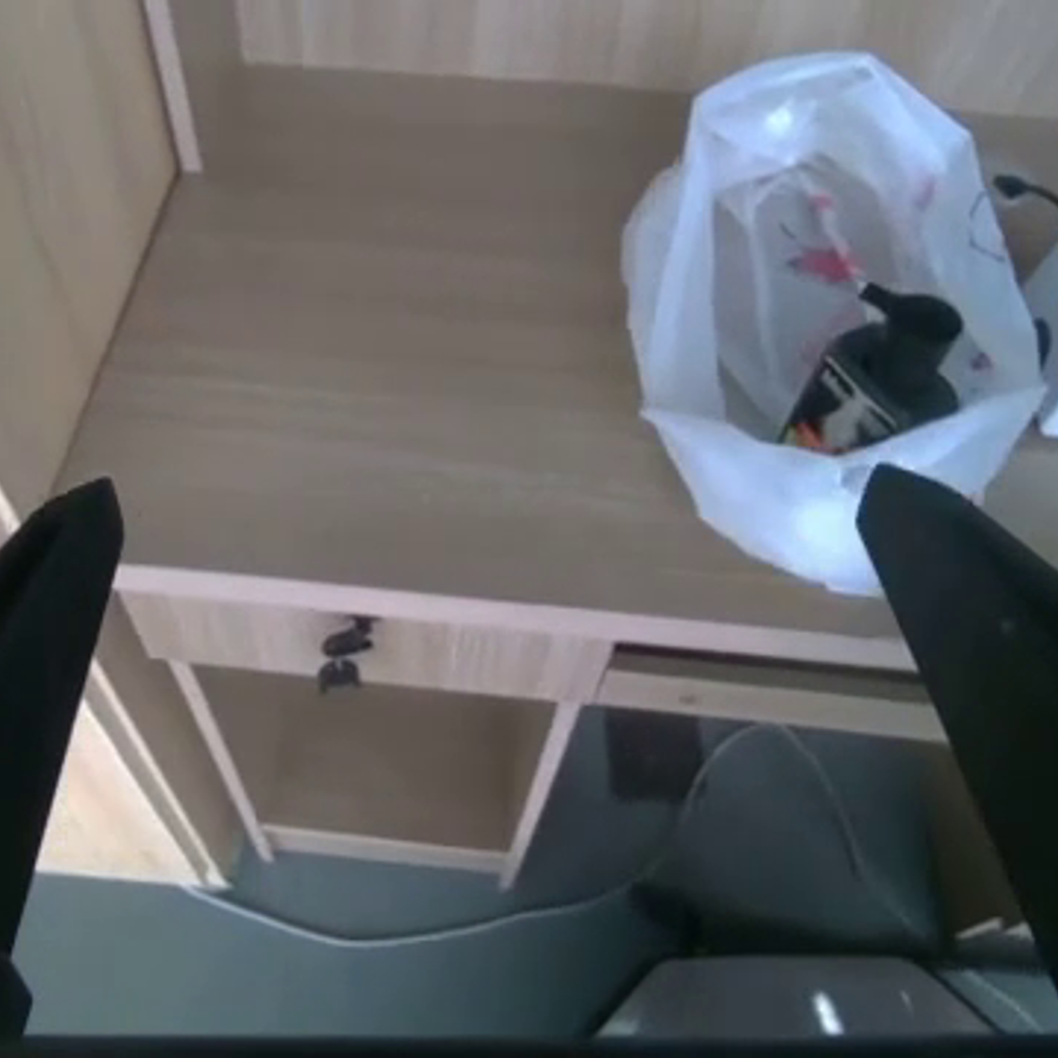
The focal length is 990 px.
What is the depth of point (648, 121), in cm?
72.4
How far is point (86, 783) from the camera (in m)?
0.767
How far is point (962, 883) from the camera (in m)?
1.043
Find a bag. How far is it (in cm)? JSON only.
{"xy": [818, 201], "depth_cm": 64.1}
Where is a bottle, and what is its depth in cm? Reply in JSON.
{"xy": [877, 392], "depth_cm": 44.8}
